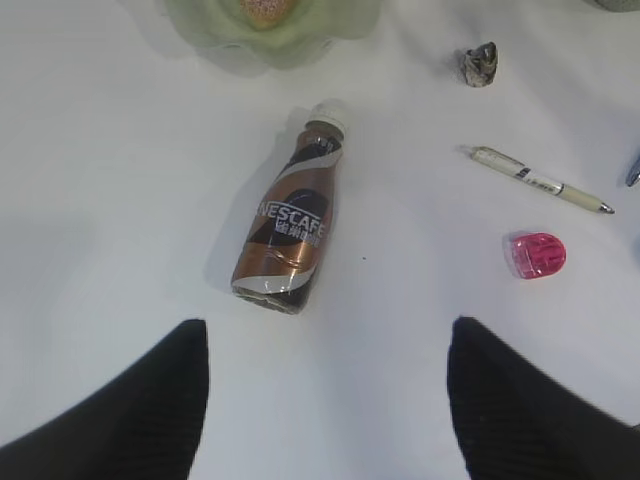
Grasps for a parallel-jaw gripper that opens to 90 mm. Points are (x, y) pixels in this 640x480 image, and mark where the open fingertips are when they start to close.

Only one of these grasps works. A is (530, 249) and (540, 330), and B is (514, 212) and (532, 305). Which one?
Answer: B

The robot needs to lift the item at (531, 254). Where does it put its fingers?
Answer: [[525, 223], [545, 288]]

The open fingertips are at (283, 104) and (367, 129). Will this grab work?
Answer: No

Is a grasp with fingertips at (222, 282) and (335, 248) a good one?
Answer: Yes

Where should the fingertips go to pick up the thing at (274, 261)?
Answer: [[253, 187], [344, 216]]

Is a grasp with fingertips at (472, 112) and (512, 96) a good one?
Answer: No

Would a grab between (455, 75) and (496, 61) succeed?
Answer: Yes

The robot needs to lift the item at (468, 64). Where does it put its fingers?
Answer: [[468, 40], [485, 95]]

